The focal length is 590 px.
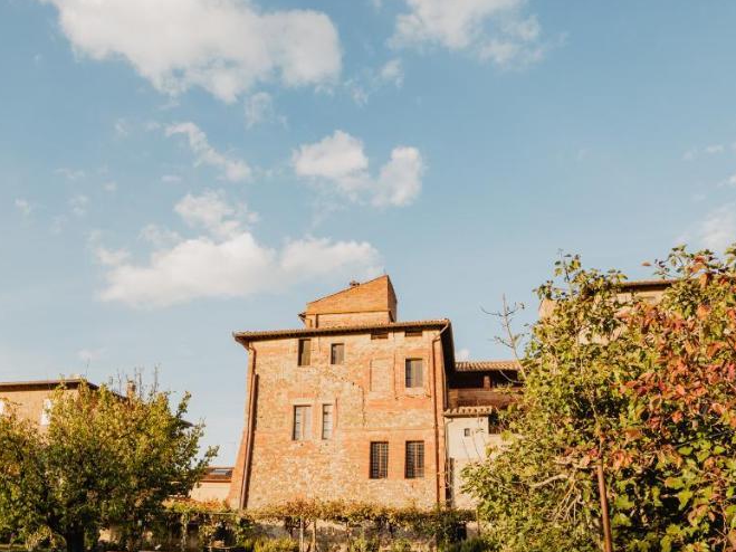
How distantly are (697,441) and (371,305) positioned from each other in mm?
25744

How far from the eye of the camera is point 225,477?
3437 cm

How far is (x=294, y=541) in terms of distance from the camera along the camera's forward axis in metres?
23.5

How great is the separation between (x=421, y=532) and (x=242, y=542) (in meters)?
7.61

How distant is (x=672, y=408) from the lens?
274 inches

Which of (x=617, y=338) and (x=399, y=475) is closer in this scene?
(x=617, y=338)

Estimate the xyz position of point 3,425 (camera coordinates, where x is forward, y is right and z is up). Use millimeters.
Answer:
(14906, -9921, -4096)

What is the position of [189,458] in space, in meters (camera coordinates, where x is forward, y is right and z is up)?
(16.41, -5.26, -5.41)

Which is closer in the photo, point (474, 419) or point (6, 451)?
point (6, 451)

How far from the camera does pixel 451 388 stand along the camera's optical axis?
1211 inches

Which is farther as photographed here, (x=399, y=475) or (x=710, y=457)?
(x=399, y=475)

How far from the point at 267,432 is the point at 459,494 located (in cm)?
927

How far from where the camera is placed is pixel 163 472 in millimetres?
15131

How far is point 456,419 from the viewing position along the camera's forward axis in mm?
25843

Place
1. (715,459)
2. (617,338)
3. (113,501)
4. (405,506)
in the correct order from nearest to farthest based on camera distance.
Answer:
(715,459) < (617,338) < (113,501) < (405,506)

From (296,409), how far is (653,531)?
20.9m

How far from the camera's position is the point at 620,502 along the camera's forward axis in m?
7.87

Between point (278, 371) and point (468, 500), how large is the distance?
35.1 ft

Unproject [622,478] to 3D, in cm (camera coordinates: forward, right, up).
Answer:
(819, 344, -284)

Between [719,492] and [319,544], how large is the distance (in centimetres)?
2105

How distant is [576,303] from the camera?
10042 mm

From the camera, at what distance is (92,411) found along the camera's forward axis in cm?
1619

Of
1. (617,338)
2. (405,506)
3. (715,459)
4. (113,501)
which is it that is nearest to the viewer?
(715,459)
